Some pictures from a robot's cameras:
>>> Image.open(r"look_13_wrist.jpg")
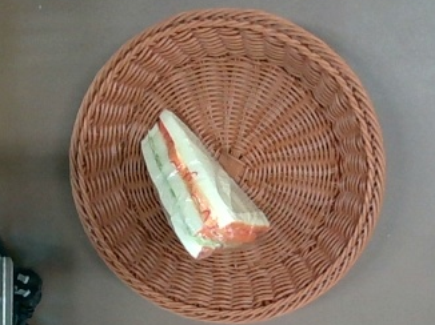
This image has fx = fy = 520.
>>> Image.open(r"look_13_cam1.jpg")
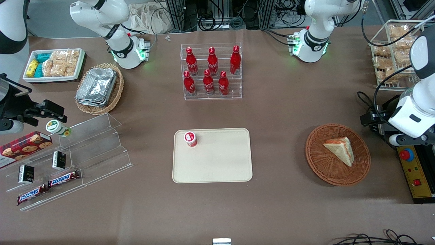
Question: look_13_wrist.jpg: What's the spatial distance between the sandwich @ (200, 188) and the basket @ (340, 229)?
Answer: Roughly 0.148 m

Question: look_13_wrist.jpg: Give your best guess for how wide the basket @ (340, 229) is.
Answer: Roughly 0.292 m

